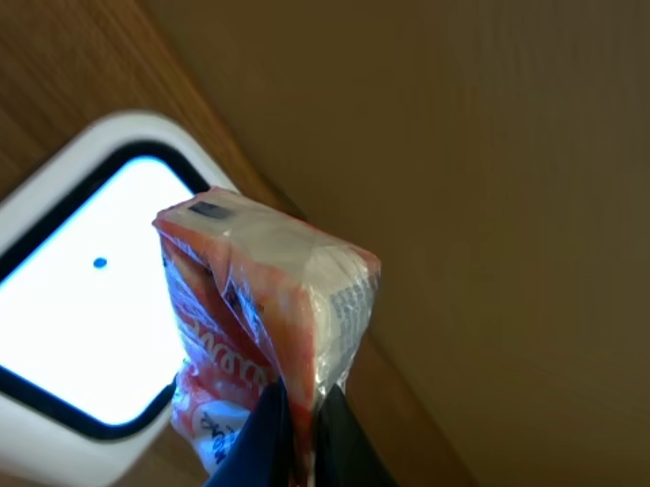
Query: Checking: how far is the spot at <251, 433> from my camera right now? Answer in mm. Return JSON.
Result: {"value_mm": 69}
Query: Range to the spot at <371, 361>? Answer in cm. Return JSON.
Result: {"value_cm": 39}
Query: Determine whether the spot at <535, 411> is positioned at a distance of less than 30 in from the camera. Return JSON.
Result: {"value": true}
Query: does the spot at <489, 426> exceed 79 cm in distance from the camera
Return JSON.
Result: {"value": false}
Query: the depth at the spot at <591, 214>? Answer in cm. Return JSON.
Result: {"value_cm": 22}
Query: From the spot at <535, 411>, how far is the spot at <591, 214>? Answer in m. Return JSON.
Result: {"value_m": 0.22}
